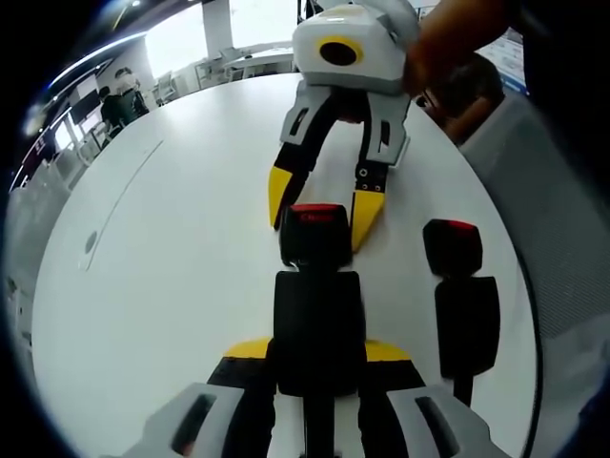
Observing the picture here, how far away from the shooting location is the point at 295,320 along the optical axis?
0.099 metres

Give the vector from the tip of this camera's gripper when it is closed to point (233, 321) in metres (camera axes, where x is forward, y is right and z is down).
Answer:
(0.012, -0.059, -0.004)

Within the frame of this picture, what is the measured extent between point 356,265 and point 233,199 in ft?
0.422

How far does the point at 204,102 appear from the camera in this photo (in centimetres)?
37.4

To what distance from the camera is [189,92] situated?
8.187 feet

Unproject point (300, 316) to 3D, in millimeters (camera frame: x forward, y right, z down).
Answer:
(100, -6, 38)

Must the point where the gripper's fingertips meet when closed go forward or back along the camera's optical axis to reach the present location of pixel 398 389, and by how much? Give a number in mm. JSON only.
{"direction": "back", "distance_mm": 61}

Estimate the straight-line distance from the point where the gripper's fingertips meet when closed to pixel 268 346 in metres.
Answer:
0.035

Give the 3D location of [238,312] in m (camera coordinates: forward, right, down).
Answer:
(0.131, -0.053, 0.049)

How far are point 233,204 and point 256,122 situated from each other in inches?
6.92

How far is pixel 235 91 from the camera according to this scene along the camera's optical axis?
39.9 centimetres

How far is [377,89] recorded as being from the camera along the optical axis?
0.110 meters

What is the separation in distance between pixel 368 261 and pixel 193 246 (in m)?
0.148

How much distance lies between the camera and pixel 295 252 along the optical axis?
13.2cm

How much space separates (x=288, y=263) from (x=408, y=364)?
0.099 metres

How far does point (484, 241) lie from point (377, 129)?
0.540 ft

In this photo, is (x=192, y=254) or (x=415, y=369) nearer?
(x=415, y=369)

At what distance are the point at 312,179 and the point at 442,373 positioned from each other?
0.675 feet

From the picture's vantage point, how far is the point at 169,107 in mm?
424

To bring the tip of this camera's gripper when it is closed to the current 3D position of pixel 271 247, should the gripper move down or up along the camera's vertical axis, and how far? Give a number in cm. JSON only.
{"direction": "up", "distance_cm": 5.5}

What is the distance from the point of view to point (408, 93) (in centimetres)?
11.1

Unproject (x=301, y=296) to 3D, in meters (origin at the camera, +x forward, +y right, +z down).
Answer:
(0.105, -0.006, 0.028)

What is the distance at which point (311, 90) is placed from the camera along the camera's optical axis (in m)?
0.130

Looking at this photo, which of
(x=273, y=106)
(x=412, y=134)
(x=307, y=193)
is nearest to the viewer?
(x=307, y=193)

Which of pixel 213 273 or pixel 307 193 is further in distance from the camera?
pixel 307 193

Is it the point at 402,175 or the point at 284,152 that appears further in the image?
the point at 402,175

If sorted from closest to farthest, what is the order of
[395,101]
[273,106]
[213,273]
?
[395,101] < [213,273] < [273,106]
